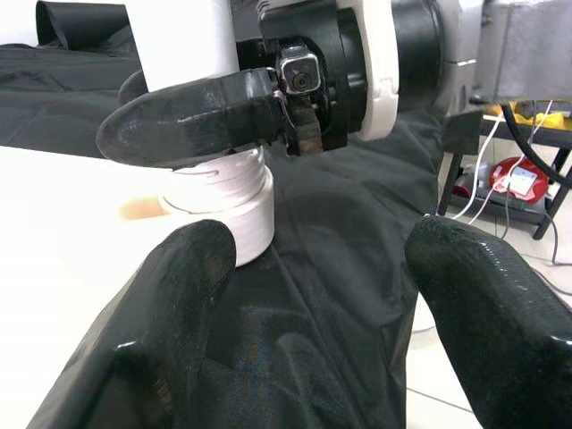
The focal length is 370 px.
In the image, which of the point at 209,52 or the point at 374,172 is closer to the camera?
the point at 209,52

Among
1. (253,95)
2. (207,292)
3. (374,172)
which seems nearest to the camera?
(207,292)

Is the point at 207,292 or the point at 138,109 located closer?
the point at 207,292

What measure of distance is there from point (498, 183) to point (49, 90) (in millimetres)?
980

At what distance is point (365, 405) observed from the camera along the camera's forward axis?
13.8cm

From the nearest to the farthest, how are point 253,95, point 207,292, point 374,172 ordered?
1. point 207,292
2. point 253,95
3. point 374,172

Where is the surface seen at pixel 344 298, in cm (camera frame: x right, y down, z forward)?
(2.6, 3.9, 17.2)

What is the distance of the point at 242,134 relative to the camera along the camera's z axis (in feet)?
0.385

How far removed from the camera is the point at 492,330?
6.3 centimetres

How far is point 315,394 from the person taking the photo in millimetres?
136

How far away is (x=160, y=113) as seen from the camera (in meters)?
0.110

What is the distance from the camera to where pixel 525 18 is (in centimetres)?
11.6

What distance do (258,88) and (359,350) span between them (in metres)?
0.112

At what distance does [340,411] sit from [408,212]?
0.416 feet

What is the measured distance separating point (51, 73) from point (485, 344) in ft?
1.558

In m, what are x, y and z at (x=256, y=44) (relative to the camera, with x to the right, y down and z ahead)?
(-0.012, -0.061, 0.131)

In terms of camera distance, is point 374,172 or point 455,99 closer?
point 455,99

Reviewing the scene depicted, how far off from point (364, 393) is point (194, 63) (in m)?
0.134

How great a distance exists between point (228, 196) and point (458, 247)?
0.102 metres

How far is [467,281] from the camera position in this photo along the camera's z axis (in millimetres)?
70

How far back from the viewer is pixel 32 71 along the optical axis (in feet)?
1.305

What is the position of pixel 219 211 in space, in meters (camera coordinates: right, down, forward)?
(-0.031, -0.002, 0.161)

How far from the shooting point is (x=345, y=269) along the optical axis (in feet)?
0.608
